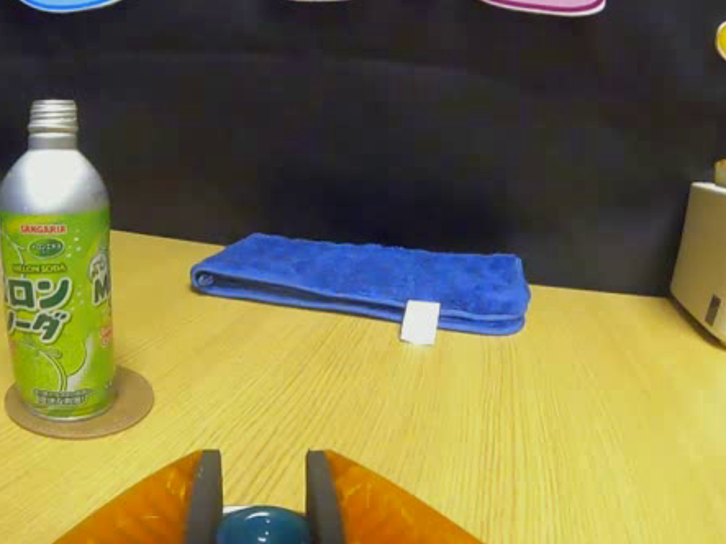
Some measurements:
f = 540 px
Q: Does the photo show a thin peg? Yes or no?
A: no
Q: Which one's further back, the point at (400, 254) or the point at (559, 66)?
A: the point at (400, 254)
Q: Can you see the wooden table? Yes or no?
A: yes
